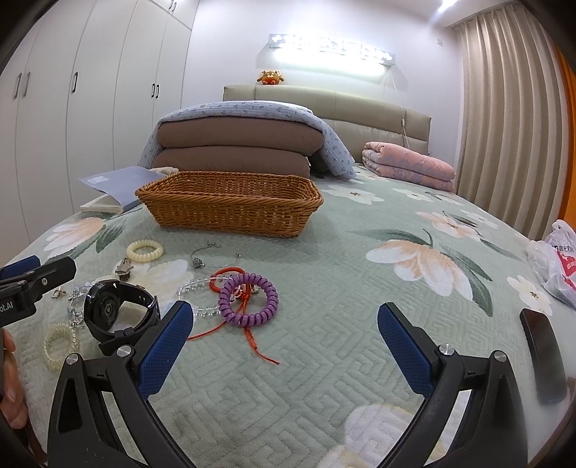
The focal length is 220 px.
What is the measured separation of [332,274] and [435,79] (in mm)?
2529

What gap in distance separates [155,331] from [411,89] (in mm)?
2456

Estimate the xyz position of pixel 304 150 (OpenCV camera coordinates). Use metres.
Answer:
(0.064, -0.326, 0.760)

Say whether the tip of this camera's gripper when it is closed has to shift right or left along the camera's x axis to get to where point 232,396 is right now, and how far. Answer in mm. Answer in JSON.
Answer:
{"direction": "left", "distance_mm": 36}

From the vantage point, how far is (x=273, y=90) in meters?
1.532

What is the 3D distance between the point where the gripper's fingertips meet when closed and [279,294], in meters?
0.085

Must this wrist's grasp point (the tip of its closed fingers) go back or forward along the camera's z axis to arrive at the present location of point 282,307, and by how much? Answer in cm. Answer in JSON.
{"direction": "forward", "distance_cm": 6.6}

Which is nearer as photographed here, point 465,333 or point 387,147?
point 465,333

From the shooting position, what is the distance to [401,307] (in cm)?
20.2

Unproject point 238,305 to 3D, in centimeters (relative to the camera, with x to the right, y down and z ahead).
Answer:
(-4.4, 6.0, 19.2)

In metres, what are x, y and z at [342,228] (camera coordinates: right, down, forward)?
(0.096, -0.019, 0.377)

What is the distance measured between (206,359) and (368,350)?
0.413 feet

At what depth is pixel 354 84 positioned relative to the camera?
1608 millimetres

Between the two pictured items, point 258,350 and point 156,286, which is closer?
point 258,350

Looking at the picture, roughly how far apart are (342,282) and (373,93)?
211.8 cm

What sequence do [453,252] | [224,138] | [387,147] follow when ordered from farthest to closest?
[387,147]
[224,138]
[453,252]

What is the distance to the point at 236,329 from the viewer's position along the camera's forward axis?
0.547 ft

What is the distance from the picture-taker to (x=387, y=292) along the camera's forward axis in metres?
0.224

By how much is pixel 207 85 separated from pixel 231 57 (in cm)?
37.4

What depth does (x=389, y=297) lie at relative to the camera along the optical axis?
0.709 ft

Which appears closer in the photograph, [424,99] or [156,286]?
[156,286]

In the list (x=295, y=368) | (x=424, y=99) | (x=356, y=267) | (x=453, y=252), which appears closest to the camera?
(x=295, y=368)

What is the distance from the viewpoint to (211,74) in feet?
5.260

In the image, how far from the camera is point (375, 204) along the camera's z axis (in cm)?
55.7

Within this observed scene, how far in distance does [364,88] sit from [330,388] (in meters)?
2.226

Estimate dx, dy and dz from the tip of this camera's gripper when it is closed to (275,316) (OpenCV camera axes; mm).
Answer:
(-12, 31, 55)

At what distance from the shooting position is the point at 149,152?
712 mm
